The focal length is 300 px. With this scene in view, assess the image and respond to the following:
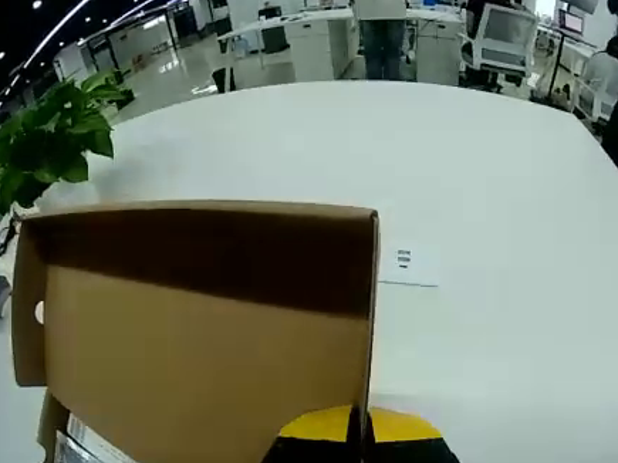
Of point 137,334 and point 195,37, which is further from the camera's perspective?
point 195,37

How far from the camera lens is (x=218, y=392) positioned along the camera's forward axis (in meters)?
0.144

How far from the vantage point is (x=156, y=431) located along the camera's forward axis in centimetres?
13.7

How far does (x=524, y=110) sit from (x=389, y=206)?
540 mm

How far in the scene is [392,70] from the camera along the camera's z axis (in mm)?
2257

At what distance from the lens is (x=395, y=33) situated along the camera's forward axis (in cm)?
198.4

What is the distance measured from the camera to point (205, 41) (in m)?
4.883

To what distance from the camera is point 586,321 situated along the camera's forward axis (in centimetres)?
21.3

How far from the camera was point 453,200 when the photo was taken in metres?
0.369

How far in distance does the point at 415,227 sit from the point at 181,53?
256.21 inches

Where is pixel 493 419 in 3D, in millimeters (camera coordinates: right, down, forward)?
(156, 159, 183)

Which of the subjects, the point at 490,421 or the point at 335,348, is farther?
the point at 490,421

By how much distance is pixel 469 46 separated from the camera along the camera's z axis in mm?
1726

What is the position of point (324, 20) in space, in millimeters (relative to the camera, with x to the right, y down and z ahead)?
(64, -1983, 2285)

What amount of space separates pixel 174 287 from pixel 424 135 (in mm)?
476

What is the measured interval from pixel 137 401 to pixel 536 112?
889 millimetres

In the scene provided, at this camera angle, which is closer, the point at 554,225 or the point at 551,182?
the point at 554,225
